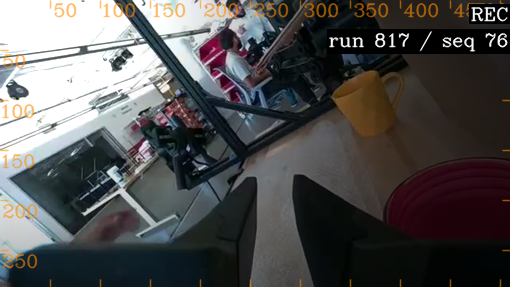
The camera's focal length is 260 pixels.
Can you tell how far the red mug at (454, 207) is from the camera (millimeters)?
190 mm
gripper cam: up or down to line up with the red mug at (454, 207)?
down
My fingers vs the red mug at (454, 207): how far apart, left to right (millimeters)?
right: 139 mm
